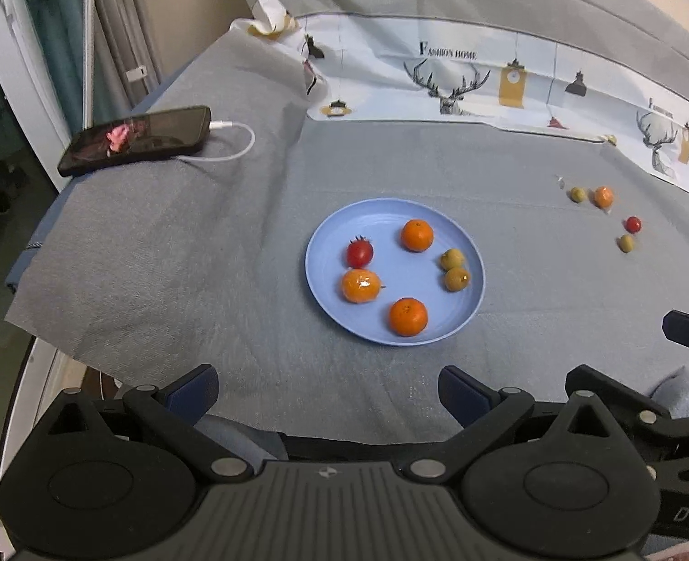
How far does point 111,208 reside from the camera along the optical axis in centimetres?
22.2

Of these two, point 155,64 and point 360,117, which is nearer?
point 360,117

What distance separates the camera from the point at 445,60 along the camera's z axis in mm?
572

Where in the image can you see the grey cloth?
[158, 255]

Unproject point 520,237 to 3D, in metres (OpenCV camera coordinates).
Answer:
(0.244, -0.059, 0.422)

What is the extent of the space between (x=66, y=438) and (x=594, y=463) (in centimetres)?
11.9

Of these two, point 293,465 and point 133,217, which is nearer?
point 293,465

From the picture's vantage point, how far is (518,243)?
0.417 meters

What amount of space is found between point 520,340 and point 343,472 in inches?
13.44

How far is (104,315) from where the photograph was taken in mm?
186

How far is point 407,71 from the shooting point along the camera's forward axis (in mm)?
603

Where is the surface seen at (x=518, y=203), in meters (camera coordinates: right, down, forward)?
(0.267, -0.118, 0.460)

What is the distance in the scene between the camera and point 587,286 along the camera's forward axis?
0.375m

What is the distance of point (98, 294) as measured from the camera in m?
0.188

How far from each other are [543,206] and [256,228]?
427mm

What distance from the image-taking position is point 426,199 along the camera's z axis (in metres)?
0.460

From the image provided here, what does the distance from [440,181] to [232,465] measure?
49.3cm

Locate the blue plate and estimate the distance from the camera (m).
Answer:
(326, 236), 0.390 m

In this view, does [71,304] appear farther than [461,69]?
No
